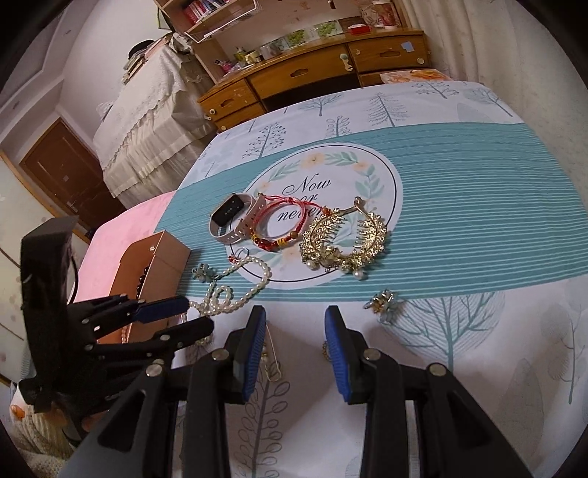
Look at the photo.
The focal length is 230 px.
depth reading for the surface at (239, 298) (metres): 0.204
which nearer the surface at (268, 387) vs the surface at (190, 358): surface at (268, 387)
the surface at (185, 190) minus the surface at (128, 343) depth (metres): 0.291
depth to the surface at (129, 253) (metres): 0.292
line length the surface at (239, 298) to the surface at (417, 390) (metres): 0.172
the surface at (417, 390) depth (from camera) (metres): 0.063
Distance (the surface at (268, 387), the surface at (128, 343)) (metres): 0.108
